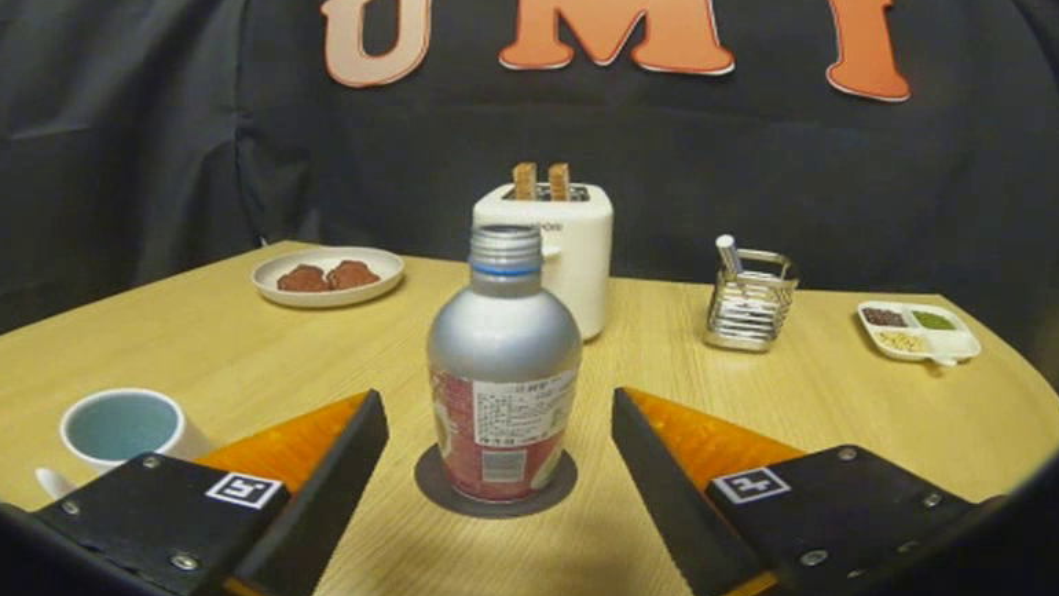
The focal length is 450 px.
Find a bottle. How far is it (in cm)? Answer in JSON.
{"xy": [505, 370], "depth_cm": 18.0}
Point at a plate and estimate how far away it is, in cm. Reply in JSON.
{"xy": [326, 275], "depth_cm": 58.6}
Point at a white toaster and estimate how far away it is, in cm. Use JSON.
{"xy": [561, 247], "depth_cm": 40.2}
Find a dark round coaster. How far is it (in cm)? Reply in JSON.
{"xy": [435, 489], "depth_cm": 24.1}
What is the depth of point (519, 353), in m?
0.18
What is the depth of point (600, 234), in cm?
40.6
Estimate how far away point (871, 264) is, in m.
0.55
